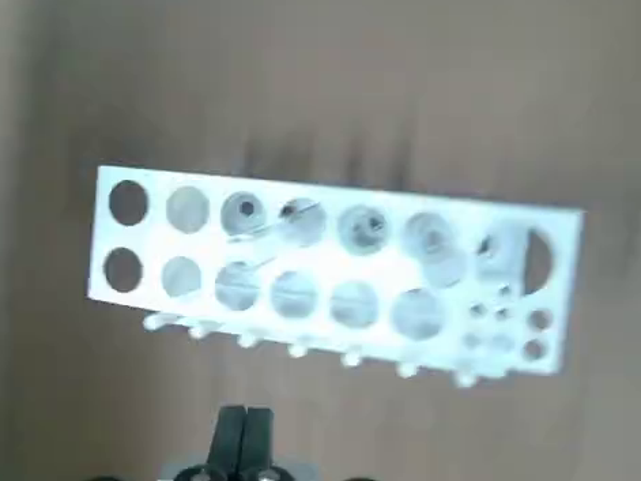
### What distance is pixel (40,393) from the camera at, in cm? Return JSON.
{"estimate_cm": 37.6}

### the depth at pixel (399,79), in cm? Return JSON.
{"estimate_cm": 32.4}

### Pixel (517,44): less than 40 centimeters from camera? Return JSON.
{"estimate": true}

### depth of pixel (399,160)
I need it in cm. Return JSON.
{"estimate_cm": 32.6}

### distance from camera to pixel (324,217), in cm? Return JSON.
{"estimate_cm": 24.0}

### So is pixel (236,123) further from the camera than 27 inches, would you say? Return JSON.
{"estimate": false}

